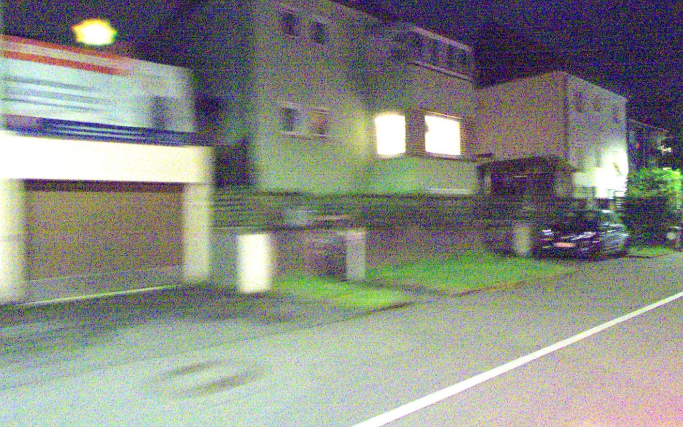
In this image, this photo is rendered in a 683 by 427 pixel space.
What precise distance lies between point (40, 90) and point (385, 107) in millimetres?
10521

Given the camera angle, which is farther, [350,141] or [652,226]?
[652,226]

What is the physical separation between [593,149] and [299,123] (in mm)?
17278

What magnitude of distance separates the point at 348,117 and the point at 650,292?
9.40 metres

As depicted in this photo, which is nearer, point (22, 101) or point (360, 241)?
point (22, 101)

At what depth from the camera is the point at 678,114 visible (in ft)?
160

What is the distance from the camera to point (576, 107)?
23562 mm

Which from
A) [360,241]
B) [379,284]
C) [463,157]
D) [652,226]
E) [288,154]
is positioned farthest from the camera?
[652,226]

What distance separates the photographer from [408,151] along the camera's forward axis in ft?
50.3

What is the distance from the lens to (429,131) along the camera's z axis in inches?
620

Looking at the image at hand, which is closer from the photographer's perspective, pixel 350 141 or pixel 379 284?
pixel 379 284

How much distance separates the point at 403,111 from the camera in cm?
1545

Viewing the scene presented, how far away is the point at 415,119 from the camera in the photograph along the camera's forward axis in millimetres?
15266

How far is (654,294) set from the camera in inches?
354

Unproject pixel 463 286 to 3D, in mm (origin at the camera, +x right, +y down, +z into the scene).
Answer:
(2158, 1262, 8851)

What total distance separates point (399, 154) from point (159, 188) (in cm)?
832

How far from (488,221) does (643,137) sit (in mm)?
39218

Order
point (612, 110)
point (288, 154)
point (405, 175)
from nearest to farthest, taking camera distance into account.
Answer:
point (288, 154)
point (405, 175)
point (612, 110)

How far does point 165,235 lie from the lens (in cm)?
957

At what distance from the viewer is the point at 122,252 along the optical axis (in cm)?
895

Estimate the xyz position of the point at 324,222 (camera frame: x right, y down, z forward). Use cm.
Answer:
(-36, 17, 979)

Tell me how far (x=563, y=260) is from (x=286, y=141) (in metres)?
8.61

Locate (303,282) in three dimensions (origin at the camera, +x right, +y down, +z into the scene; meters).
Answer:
(-0.71, 1.22, 8.84)
